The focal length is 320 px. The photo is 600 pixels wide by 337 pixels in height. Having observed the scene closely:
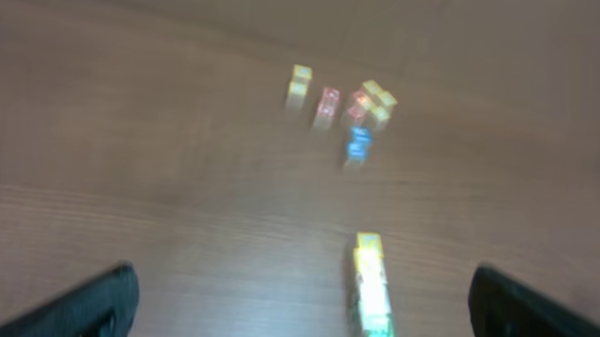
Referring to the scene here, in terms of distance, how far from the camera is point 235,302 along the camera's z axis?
1.079ft

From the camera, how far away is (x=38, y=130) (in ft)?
1.264

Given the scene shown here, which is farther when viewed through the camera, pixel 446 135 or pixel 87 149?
pixel 446 135

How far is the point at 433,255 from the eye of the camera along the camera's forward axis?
1.432ft

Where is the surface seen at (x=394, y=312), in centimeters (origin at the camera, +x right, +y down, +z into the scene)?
(11.2, 16.9, 37.1)

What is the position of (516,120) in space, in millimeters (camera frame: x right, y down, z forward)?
(506, -113, 734)

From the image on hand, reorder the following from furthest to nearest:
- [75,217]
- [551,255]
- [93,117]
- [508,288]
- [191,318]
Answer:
[551,255]
[93,117]
[75,217]
[191,318]
[508,288]

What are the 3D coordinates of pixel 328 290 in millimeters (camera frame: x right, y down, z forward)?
(33, 141, 365)

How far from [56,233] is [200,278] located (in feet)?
0.501

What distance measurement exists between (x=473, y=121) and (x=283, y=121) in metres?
0.433

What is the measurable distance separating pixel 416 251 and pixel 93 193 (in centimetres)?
41.1

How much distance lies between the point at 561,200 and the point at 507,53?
0.302m

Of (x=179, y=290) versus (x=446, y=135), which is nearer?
(x=179, y=290)

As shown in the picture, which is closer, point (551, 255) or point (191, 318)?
point (191, 318)

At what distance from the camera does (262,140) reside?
1.563ft

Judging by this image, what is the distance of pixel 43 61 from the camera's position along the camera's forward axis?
1.482ft

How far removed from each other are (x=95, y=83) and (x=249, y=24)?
0.903 feet

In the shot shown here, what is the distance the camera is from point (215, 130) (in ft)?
1.518

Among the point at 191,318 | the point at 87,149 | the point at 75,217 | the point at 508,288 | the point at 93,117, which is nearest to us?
the point at 508,288

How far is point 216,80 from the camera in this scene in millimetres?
528

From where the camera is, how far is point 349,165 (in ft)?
1.624

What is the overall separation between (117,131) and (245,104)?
190mm

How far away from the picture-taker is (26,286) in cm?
28.7
